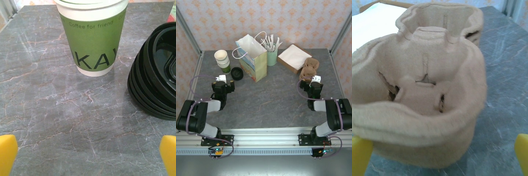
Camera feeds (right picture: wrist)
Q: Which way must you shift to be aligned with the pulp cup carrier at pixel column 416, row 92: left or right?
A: left
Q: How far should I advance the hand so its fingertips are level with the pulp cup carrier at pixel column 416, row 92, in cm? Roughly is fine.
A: 6
